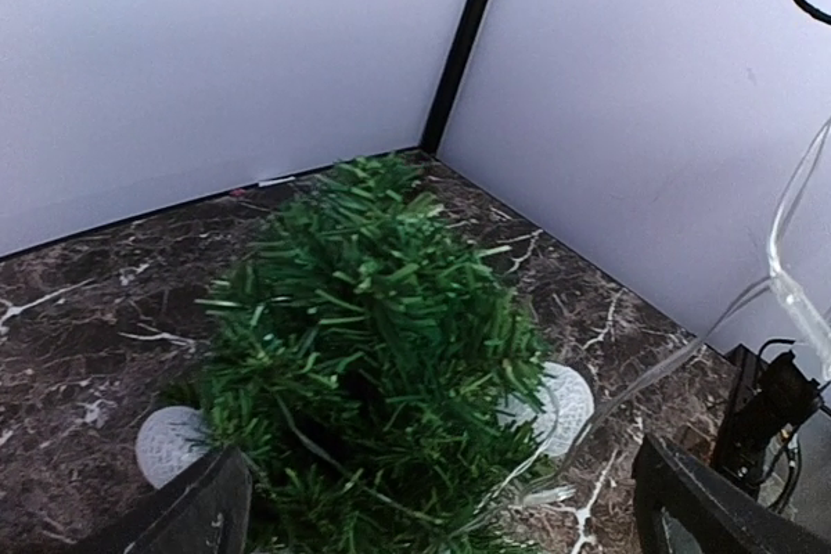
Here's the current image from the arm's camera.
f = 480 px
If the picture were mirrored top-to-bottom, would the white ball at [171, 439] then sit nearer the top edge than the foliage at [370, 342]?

Yes.

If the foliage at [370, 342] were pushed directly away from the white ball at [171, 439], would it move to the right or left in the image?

Right.

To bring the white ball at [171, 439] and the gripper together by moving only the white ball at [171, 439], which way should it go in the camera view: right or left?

Right.

